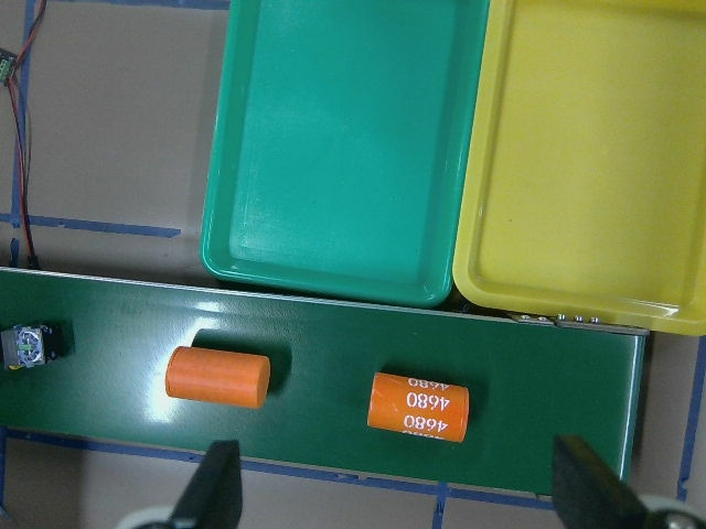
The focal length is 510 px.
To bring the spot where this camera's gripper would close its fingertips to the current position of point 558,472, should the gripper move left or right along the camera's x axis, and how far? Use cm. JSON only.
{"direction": "right", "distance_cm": 4.4}

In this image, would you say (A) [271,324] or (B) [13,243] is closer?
(A) [271,324]

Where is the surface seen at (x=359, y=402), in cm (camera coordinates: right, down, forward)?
(0.3, 12.4, 46.1)

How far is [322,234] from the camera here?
0.527 m

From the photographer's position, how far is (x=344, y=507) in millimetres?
540

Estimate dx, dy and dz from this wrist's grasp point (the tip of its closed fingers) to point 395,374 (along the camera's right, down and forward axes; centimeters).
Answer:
(2.4, 4.0, 29.8)

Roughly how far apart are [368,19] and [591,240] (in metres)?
0.314

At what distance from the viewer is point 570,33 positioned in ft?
1.649

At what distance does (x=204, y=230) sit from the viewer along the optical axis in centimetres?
51.6

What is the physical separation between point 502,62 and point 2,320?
1.763 feet

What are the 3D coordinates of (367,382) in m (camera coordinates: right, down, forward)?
(0.011, 0.106, 0.460)

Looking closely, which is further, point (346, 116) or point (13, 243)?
point (13, 243)

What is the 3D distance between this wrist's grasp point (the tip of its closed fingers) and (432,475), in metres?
0.332

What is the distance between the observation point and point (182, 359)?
44.9 cm

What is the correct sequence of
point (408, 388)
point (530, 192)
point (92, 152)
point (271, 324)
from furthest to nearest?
1. point (92, 152)
2. point (530, 192)
3. point (271, 324)
4. point (408, 388)

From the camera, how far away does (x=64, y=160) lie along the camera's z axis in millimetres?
549

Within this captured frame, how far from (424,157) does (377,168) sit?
4.8 cm

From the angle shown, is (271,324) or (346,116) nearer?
(271,324)

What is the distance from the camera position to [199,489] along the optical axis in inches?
4.65

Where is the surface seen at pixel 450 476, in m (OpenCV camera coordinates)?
(0.085, 0.190, 0.458)

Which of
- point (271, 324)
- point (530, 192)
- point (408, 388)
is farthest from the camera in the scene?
point (530, 192)

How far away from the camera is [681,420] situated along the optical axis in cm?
51.1

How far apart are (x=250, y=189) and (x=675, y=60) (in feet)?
1.437

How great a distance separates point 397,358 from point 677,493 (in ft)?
1.081

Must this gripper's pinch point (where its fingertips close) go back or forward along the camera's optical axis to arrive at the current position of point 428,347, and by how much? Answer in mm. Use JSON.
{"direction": "forward", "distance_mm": 295}

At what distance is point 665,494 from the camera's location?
20.35 inches

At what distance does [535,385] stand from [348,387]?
6.49 inches
